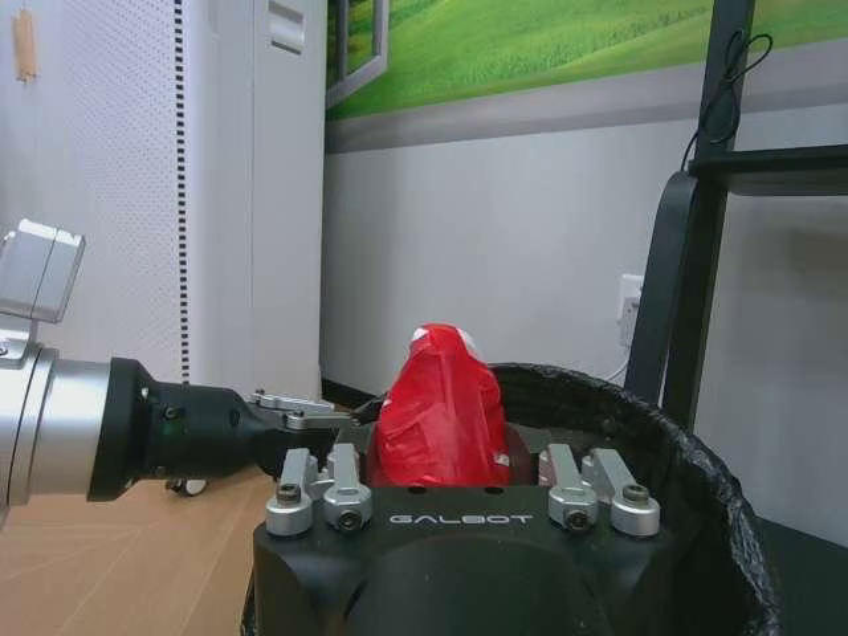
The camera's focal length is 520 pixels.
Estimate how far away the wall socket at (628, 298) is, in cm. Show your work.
Actual span ≈ 12.3 cm
Edge pixels: (621, 343), (633, 274)
Apparent span = √((633 − 621)² + (343 − 274)²) = 70 px
Depth = focal length × actual span ÷ apparent span = 520 × 12.3 ÷ 70 = 91.4 cm
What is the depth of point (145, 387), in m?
0.26
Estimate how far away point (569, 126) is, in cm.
95.5
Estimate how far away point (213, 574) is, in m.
0.74
